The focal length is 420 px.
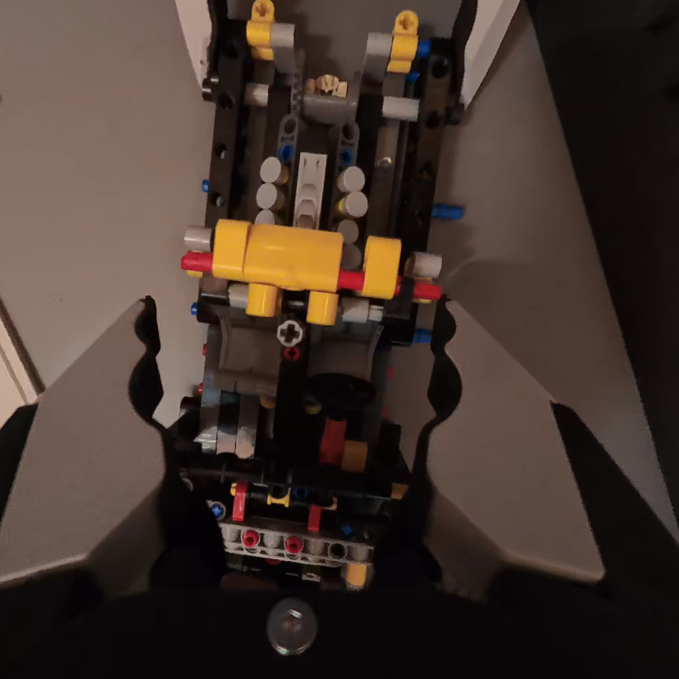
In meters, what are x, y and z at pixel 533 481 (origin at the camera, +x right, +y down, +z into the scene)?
(0.032, 0.024, 0.075)

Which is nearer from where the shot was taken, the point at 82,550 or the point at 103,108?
the point at 82,550

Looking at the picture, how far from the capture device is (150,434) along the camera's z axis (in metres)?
0.077

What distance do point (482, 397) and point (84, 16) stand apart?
203 mm

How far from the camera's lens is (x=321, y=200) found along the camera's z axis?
4.97 inches

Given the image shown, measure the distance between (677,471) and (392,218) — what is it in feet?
0.482

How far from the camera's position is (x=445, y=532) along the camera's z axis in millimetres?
72

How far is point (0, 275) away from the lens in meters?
0.167

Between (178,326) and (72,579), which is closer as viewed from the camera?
(72,579)

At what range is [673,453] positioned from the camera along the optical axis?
175 mm

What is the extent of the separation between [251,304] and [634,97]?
0.146 m

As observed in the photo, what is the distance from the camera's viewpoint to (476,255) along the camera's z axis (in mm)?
171

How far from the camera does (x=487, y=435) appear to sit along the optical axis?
8.3 cm

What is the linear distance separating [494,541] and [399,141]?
138mm

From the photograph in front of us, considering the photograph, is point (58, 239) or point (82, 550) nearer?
point (82, 550)

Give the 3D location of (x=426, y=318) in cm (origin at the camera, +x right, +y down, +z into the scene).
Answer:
(3.4, -0.9, 17.3)

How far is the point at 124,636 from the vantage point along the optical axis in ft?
0.155
